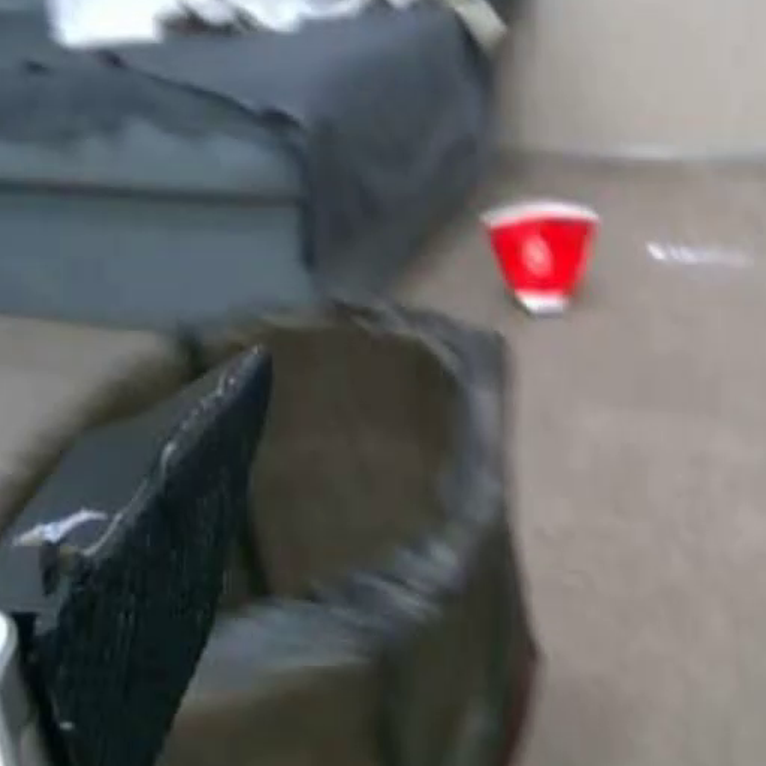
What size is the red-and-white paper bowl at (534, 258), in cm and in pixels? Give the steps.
True span ≈ 12.6 cm
Opposite edges: (497, 258), (588, 258)
Apparent span = 588 - 497 = 91 px
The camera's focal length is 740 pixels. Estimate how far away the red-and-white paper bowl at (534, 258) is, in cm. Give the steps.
Depth = focal length · true span / apparent span = 740 · 12.6 / 91 = 102.5 cm
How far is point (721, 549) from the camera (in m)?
0.645
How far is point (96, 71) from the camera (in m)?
0.925
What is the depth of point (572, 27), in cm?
145.9
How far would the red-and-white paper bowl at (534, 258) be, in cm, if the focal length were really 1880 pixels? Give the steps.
Depth = focal length · true span / apparent span = 1880 · 12.6 / 91 = 260.3 cm
